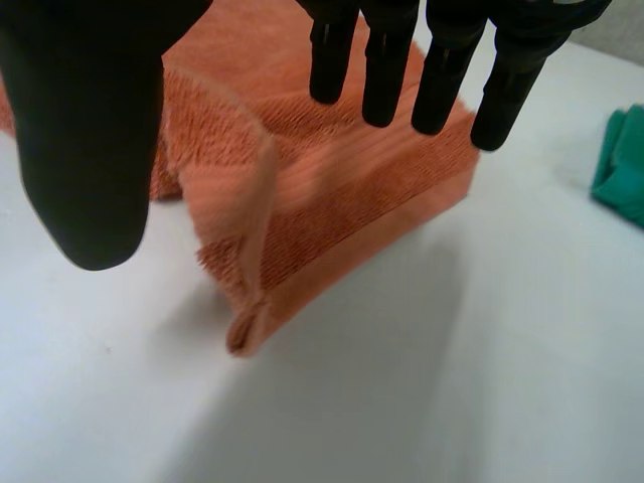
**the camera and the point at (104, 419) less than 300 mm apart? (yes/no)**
yes

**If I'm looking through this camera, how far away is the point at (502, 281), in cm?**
It's about 20.2 cm away.

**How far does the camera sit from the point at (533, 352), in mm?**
It's 176 mm away.

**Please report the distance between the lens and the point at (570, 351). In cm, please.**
Estimated at 18.0 cm.

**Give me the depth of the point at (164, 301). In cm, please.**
That's 16.6 cm.

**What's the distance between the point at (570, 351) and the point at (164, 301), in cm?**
They're about 18.2 cm apart.

